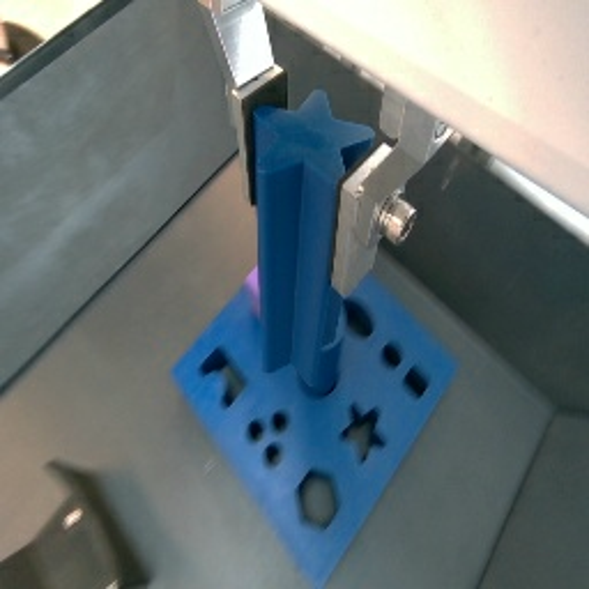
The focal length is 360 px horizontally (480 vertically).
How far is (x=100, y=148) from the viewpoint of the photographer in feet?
1.602

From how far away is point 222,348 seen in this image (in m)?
0.413

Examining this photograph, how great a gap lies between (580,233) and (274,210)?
33.2 cm

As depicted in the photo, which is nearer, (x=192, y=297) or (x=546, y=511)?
(x=546, y=511)

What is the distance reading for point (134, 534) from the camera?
0.395 meters

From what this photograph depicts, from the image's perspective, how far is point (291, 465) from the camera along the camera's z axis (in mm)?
365

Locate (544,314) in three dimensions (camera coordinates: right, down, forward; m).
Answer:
(0.270, 0.016, 0.375)

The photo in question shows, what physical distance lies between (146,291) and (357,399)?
310 mm

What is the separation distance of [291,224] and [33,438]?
0.467 m

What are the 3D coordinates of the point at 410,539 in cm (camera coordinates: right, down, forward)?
(13.1, 19.6, 38.0)

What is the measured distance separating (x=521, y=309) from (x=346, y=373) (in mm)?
200

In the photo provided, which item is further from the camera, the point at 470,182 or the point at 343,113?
the point at 343,113

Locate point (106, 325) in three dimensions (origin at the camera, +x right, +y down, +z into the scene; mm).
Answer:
(-246, 32, 486)

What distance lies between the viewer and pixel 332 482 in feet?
1.198

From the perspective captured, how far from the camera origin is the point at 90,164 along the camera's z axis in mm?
484

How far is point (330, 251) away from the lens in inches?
4.83

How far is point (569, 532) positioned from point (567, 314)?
0.156 metres

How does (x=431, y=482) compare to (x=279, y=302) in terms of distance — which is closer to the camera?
(x=279, y=302)

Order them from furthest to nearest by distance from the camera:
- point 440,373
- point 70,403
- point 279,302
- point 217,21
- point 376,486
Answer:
point 70,403 → point 440,373 → point 376,486 → point 279,302 → point 217,21

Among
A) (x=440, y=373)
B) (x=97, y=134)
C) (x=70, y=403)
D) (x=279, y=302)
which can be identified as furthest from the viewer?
(x=97, y=134)

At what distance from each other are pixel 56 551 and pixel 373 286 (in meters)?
0.418

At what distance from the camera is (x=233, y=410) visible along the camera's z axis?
1.270 ft

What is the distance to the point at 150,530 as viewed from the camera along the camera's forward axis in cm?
39.6
